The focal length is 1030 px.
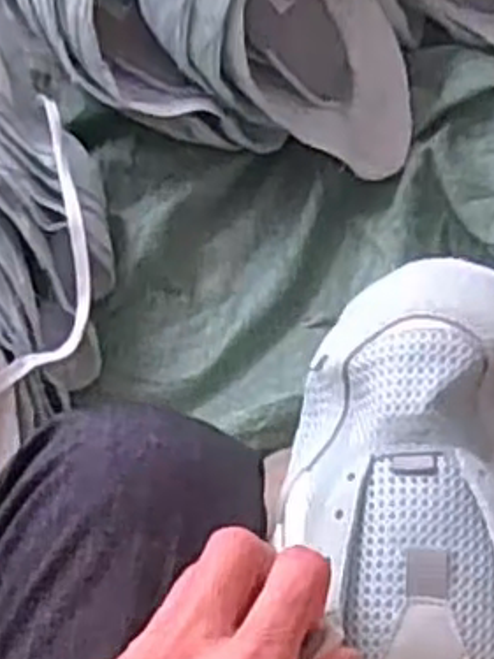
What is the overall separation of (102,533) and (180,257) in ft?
1.766

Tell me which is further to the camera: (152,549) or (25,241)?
(25,241)

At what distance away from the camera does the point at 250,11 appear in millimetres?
886

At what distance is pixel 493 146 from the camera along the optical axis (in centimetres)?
90.7

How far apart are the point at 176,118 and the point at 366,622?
2.065 feet

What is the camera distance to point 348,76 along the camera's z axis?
93.8cm

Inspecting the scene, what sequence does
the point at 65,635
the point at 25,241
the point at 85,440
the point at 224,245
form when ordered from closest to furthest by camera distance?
the point at 65,635 < the point at 85,440 < the point at 25,241 < the point at 224,245

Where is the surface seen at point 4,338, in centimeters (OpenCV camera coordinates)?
(-17.9, 0.8, 77.1)

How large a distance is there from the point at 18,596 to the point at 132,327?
509 millimetres

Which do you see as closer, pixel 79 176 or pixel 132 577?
pixel 132 577

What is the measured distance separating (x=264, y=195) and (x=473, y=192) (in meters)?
0.181

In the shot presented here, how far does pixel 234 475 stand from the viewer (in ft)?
1.367

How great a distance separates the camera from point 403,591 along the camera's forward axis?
36.8 cm

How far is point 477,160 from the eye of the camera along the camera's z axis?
90.6 centimetres

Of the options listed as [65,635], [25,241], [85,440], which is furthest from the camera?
[25,241]

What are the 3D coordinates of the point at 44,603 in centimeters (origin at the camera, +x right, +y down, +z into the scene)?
(-7.7, 10.3, 37.9)

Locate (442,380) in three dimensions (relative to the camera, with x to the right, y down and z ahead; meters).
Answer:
(0.076, 0.020, 0.400)

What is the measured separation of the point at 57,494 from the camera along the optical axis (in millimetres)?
403

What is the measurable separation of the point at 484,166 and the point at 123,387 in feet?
1.177

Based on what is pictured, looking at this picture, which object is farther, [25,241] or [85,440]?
[25,241]

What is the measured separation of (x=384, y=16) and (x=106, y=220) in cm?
30.7

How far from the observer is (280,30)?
2.993ft

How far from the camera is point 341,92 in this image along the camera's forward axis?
928 mm
